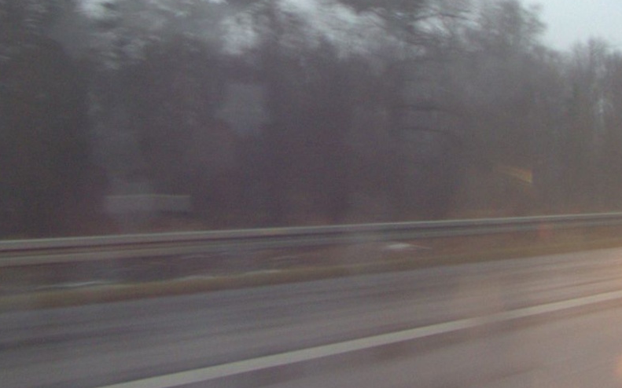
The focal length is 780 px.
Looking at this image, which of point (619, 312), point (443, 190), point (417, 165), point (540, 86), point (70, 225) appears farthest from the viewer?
point (540, 86)

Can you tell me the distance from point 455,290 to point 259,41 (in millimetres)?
29677

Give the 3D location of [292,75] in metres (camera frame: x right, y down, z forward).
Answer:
(-0.93, -5.71, 39.09)

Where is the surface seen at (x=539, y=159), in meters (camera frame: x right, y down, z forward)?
(15.98, -2.31, 55.87)

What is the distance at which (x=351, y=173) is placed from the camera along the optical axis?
41899mm

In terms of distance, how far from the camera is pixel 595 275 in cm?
1270

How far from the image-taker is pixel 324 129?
38875 millimetres

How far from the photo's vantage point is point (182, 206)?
1619 inches

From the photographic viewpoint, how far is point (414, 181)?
3764 centimetres

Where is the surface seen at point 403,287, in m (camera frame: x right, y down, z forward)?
(1.26, 1.24, 10.87)

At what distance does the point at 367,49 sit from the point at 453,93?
203 inches

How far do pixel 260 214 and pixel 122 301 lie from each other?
110 feet

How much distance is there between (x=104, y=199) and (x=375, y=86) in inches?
778

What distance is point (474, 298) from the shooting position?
10.2 metres

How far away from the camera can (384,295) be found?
10.5m

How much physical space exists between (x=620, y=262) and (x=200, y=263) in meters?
13.8

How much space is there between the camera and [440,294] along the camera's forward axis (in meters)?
10.6

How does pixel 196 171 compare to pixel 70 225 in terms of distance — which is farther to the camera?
pixel 196 171

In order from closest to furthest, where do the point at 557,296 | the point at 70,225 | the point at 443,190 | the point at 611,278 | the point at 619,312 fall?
the point at 619,312 < the point at 557,296 < the point at 611,278 < the point at 70,225 < the point at 443,190

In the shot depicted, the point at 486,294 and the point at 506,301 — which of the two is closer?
the point at 506,301

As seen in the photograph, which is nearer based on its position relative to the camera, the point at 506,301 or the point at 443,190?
the point at 506,301

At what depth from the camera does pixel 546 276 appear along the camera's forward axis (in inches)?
490

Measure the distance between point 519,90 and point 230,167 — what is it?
2356 cm
